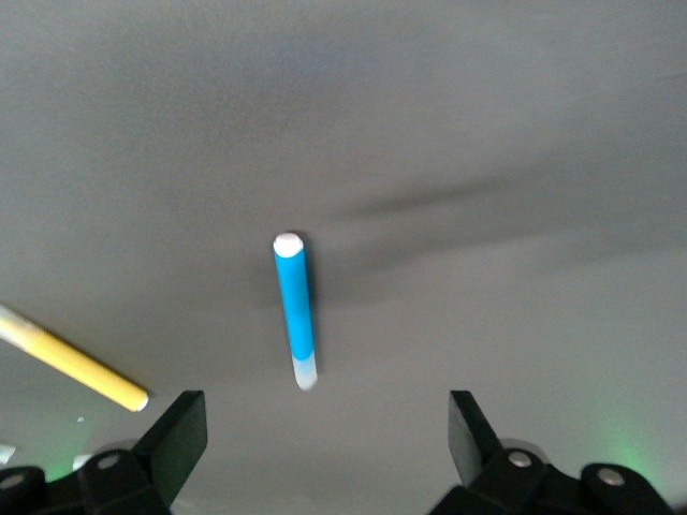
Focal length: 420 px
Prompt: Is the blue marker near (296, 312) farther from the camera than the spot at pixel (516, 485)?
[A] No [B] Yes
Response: [B] Yes

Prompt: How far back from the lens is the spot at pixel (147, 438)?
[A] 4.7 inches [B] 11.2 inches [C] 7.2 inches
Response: [A] 4.7 inches

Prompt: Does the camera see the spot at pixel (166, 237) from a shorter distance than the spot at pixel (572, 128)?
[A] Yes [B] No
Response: [B] No

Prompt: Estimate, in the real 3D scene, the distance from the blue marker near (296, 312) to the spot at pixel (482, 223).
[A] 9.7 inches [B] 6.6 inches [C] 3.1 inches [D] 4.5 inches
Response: [D] 4.5 inches

